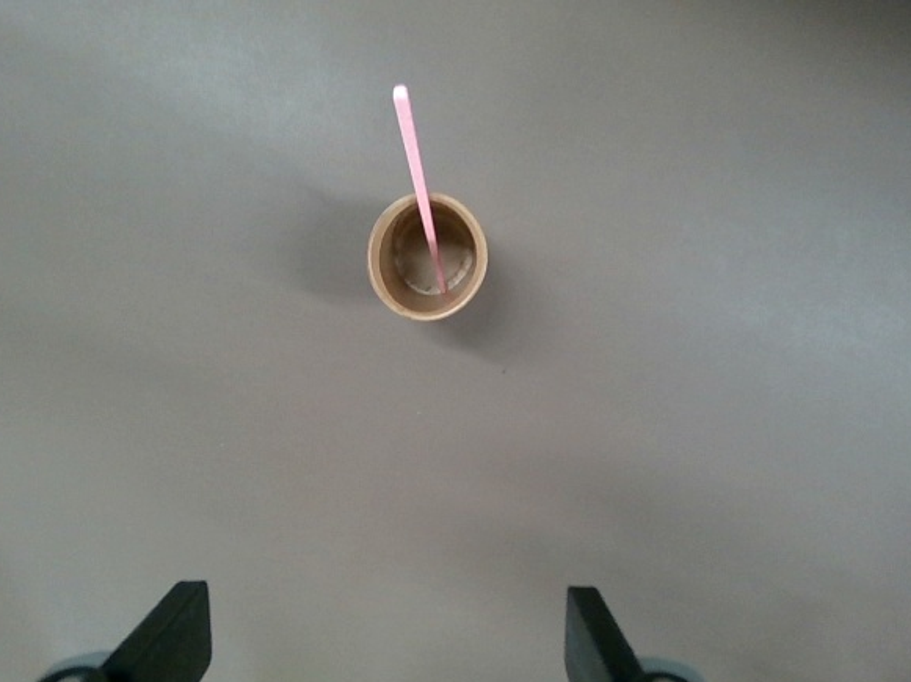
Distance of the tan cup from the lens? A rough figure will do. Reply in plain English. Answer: It's about 20 inches away.
